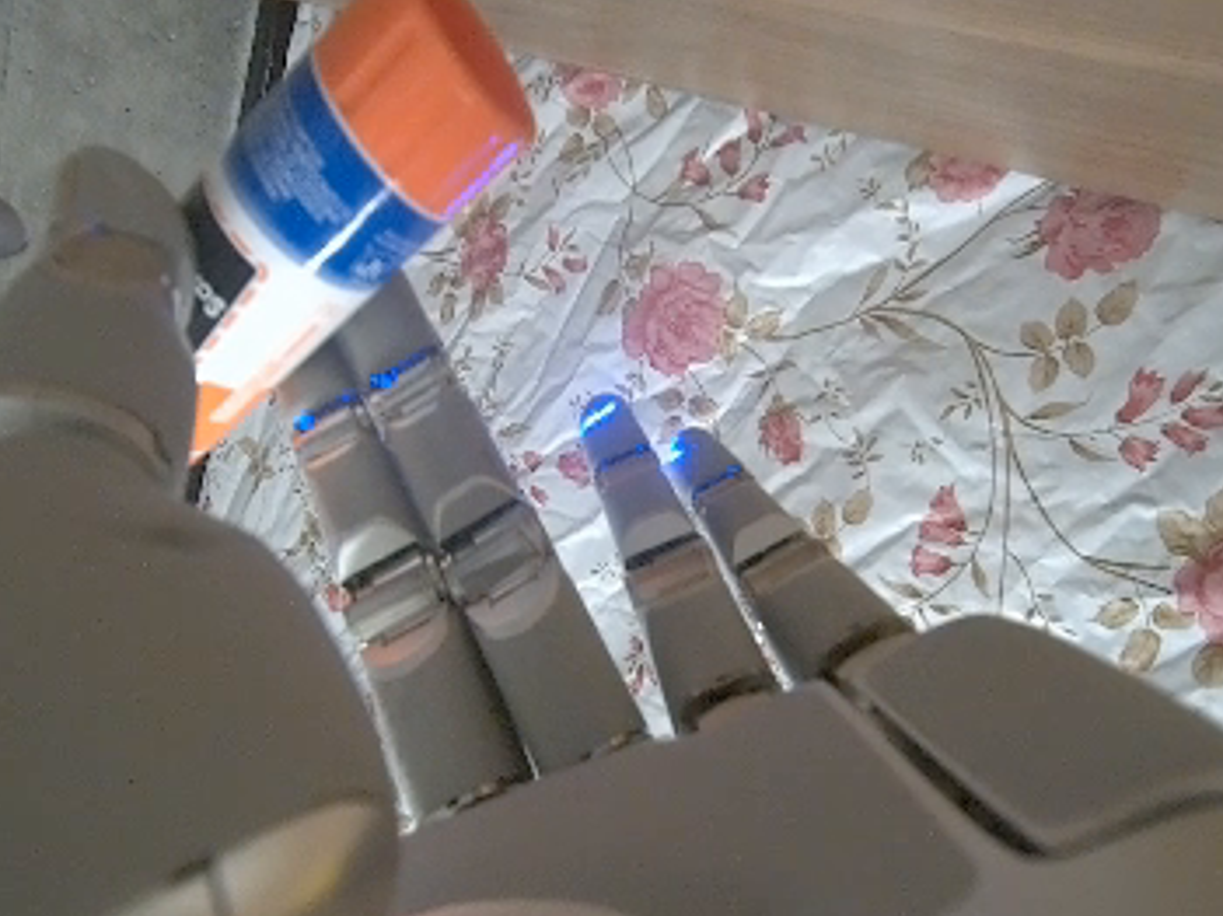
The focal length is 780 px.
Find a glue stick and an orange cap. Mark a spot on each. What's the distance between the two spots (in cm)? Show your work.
Glue stick: pixel (372, 145), depth ≈ 10.2 cm
Orange cap: pixel (410, 61), depth ≈ 9.8 cm
Difference in the image plane ≈ 1.0 cm
Depth difference = 10.2 - 9.8 = 0.4 cm
Total distance = √(difference in the image plane² + depth difference²) = √(1.0² + 0.4²) = 1.1 cm
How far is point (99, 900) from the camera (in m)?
0.037
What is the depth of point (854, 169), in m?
0.525
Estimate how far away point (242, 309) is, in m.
0.114
